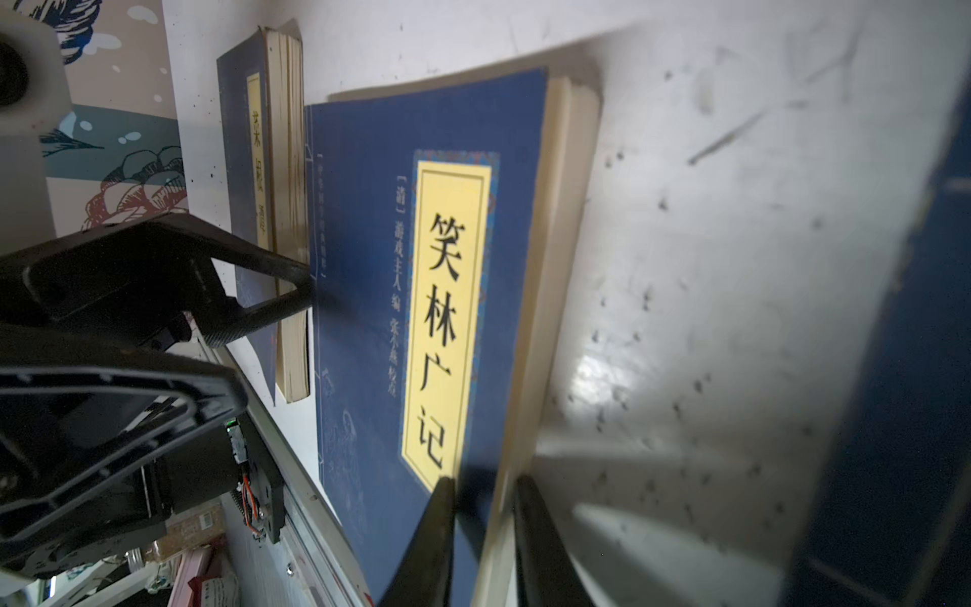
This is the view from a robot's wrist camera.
<question>How much should the claw move across and up or down to aim at the book at pixel (446, 175)?</question>
<answer>left: 0.8 cm, up: 7.5 cm</answer>
<question>Would the book at pixel (446, 175) remain out ahead of the end effector after it moves 4 cm forward?</question>
<answer>no</answer>
